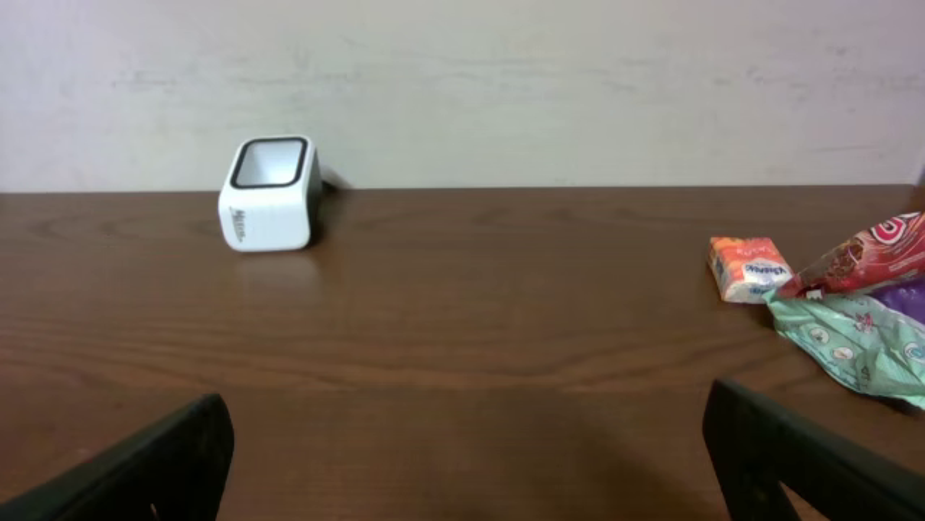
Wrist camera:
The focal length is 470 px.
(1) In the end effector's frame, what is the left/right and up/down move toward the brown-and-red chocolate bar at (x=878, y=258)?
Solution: Aligning the claw with the brown-and-red chocolate bar at (x=878, y=258) in the gripper frame takes 0.283 metres right and 0.060 metres down.
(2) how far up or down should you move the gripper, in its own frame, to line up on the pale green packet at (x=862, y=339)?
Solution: In the gripper frame, the vertical correction needed to align with the pale green packet at (x=862, y=339) is 0.107 metres down.
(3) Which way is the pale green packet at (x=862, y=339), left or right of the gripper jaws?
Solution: Relative to the end effector, the pale green packet at (x=862, y=339) falls on the right.
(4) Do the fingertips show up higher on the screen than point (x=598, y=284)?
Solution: No.
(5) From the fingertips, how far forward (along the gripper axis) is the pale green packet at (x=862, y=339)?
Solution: The forward offset of the pale green packet at (x=862, y=339) from the gripper's fingertips along the gripper's axis is 0.191 metres.
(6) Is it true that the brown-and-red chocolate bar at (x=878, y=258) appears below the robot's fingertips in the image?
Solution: No.
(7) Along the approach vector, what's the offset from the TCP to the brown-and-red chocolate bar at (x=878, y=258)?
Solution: The gripper's remaining advance to be level with the brown-and-red chocolate bar at (x=878, y=258) is 0.217 metres.
